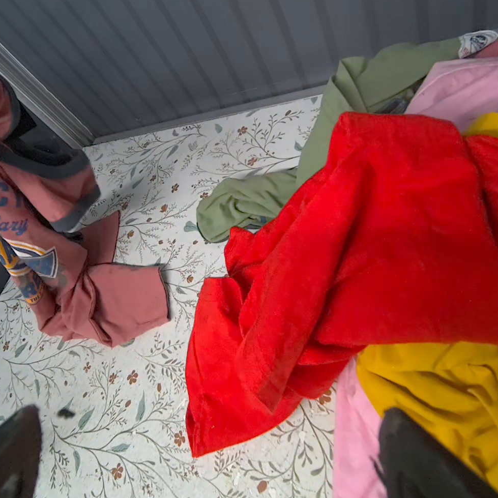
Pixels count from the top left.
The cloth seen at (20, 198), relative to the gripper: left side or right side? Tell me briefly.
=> The answer is left.
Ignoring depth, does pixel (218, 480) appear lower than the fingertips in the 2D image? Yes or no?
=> Yes.
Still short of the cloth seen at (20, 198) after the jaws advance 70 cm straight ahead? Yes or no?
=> No.
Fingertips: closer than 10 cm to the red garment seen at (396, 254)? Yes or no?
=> No.
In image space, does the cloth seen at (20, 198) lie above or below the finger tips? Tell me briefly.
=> In the image, the cloth seen at (20, 198) is above the finger tips.
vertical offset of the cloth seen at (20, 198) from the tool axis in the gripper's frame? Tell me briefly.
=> Move the gripper 6.5 cm down.
